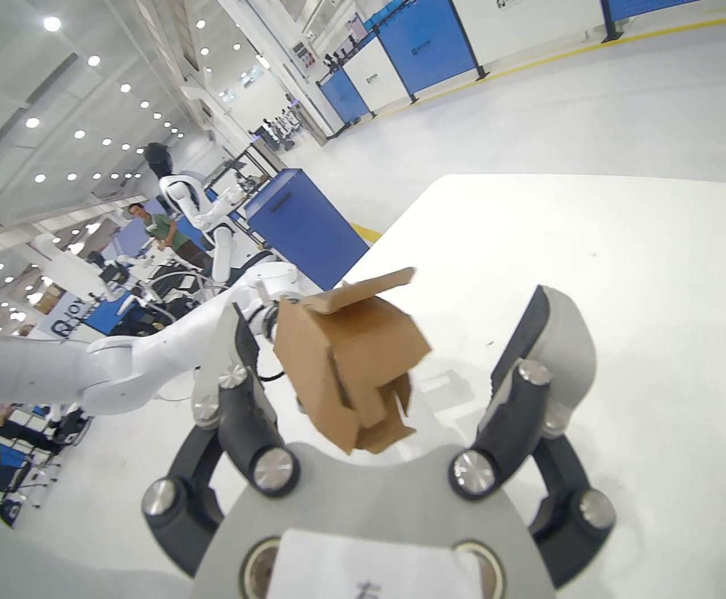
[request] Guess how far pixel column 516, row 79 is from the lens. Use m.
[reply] Around 2.748 m.
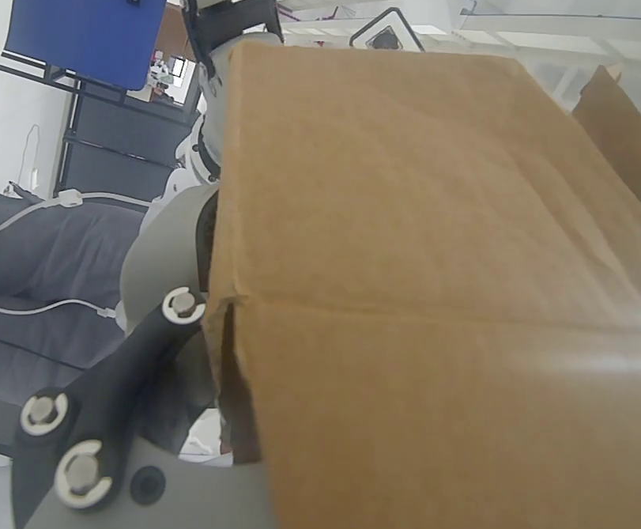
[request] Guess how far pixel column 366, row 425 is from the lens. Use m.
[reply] Around 0.062 m.
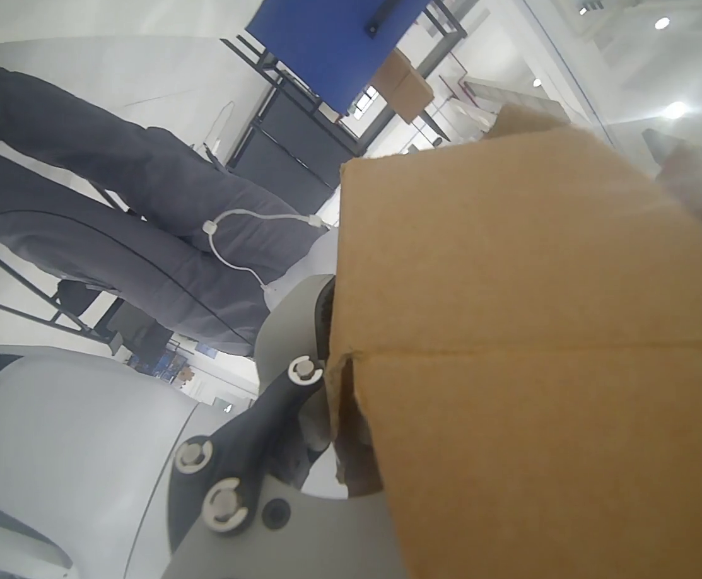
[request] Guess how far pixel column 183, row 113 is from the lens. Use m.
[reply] Around 2.174 m.
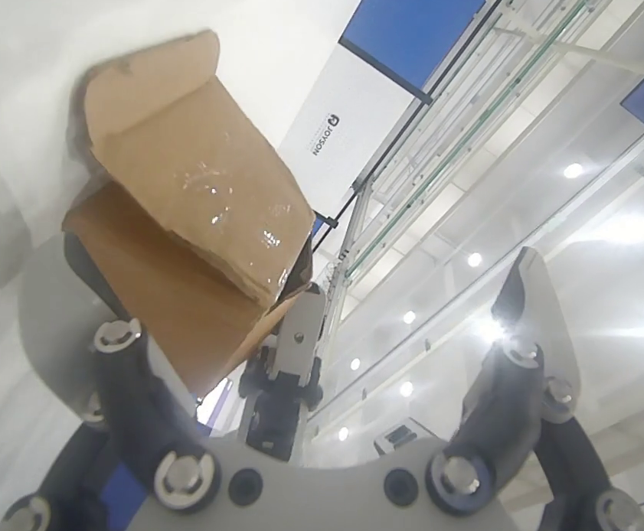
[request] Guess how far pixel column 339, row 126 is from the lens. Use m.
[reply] Around 3.042 m.
